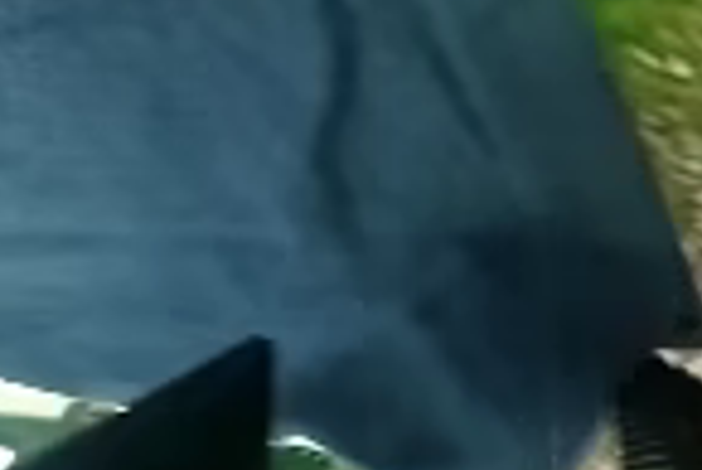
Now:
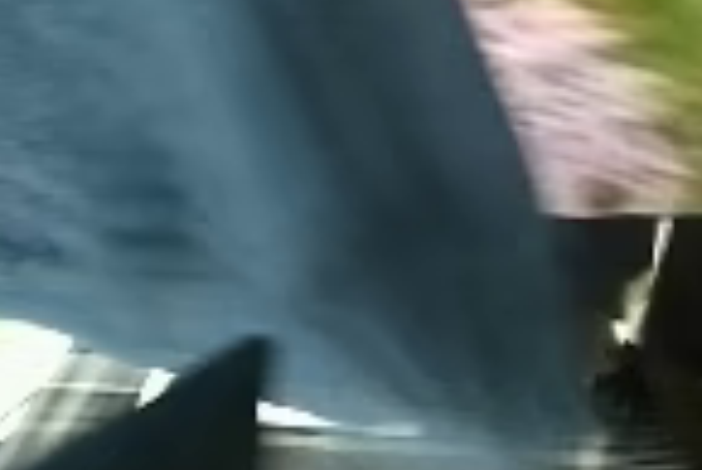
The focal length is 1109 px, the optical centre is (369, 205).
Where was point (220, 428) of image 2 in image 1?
on the gripper
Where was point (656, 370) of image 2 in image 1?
on the gripper
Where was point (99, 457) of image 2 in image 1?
on the gripper
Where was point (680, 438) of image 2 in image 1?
on the gripper
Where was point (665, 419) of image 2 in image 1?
on the gripper
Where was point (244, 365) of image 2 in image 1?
on the gripper
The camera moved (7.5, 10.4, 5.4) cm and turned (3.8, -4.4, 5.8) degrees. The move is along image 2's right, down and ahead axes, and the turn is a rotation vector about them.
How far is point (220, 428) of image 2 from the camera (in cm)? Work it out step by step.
In image 1: it moves with the camera, so can't triangulate
Estimated depth ≈ 13.6 cm
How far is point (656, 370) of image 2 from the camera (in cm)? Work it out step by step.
In image 1: it moves with the camera, so can't triangulate
Estimated depth ≈ 14.9 cm
